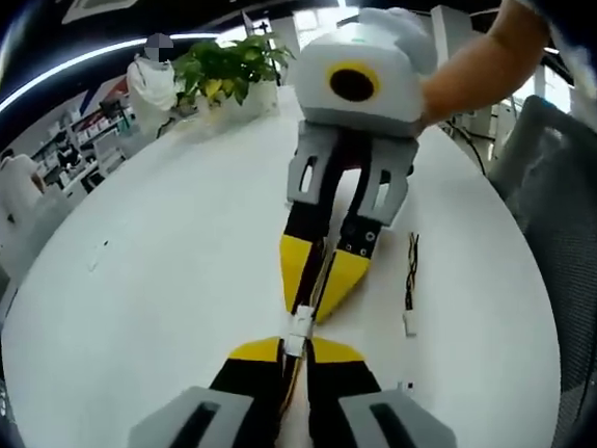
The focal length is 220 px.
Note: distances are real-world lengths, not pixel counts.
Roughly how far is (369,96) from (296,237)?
0.310 ft

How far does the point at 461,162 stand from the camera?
280 millimetres

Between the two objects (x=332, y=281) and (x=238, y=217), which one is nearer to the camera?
(x=332, y=281)

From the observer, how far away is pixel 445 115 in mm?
176

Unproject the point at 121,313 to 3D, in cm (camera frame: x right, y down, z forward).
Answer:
(-18.9, 9.2, 16.3)

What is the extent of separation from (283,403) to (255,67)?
0.727 m

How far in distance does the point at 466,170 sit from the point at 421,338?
0.281 meters

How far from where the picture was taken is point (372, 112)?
10.8cm

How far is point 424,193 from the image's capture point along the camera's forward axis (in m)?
0.231

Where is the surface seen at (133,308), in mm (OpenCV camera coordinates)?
(-172, 84, 167)

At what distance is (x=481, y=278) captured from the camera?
135mm

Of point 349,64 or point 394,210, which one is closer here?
point 349,64

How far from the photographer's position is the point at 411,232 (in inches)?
7.45

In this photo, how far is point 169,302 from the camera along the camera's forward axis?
16.9 cm

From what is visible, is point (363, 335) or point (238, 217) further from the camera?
point (238, 217)

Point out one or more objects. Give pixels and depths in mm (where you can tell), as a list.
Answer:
- white round table (144, 290): 184 mm
- spare cable (411, 285)
- potted plant (227, 67): 484 mm
- white JST connector (300, 326): 125 mm

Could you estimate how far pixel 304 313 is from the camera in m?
0.132

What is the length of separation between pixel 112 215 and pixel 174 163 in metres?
0.204
